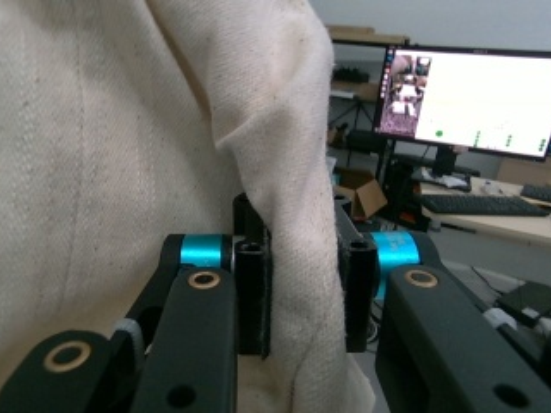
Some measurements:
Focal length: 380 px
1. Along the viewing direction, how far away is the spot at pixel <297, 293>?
8.1 cm.
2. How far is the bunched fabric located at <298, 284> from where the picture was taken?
8.1 cm.
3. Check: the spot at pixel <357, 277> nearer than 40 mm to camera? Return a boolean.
False
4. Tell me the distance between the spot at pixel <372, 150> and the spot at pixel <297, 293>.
294.7 cm.
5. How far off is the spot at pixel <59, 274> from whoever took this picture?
11.0 cm.
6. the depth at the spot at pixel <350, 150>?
301.0 cm.
